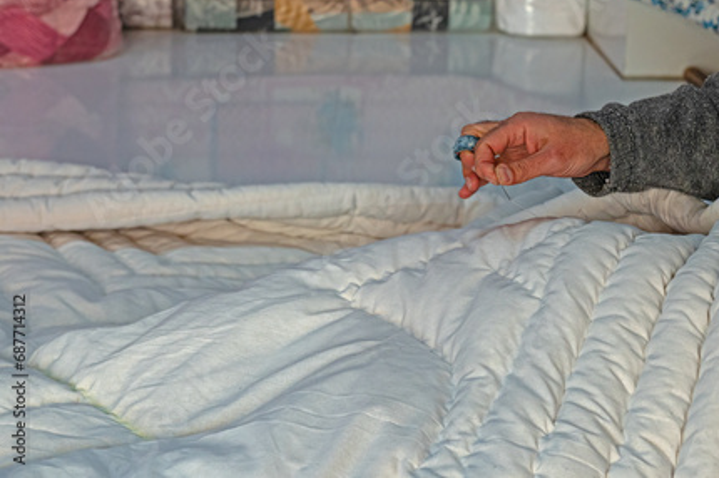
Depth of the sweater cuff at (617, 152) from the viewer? It's 2.01 m away.
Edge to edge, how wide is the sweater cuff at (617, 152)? 0.11 m, roughly.
